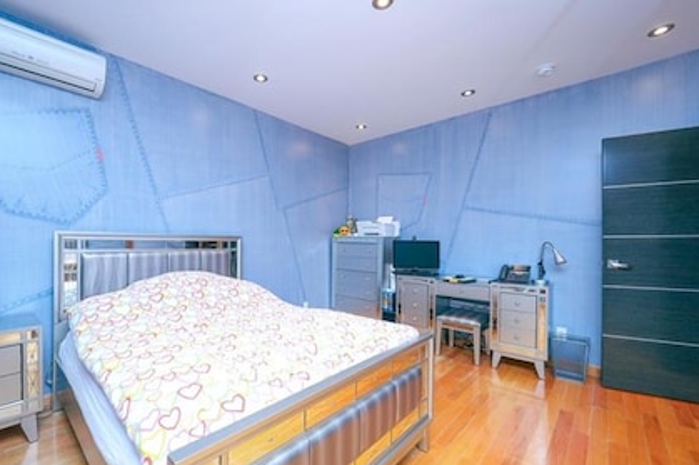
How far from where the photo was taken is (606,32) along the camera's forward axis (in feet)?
9.18

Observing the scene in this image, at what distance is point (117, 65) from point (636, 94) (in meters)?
4.50

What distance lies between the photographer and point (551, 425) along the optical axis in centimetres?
247

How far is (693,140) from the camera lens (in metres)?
3.02

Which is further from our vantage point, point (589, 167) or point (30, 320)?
point (589, 167)

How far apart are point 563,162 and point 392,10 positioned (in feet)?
8.03

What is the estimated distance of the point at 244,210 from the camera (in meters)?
3.71

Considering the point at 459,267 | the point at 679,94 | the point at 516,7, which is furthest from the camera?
the point at 459,267

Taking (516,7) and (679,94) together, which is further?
(679,94)

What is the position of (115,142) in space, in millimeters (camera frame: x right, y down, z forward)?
(-1931, -730, 2704)

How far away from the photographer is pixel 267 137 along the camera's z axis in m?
4.01

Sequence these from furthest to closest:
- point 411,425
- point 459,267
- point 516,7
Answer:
point 459,267
point 516,7
point 411,425

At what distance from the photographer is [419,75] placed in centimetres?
329

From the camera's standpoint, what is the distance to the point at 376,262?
4.54 m

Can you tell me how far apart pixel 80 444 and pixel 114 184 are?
188 cm

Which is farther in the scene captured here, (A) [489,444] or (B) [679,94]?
(B) [679,94]

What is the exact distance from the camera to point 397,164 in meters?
4.91

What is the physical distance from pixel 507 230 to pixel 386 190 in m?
1.67

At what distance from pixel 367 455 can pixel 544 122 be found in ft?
12.1

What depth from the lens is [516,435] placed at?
2315 mm

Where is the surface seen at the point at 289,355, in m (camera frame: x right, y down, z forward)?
(-0.29, 0.58, 1.57)

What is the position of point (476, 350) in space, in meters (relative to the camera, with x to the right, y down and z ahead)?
(1.25, 1.22, 3.60)

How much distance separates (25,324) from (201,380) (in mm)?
1603
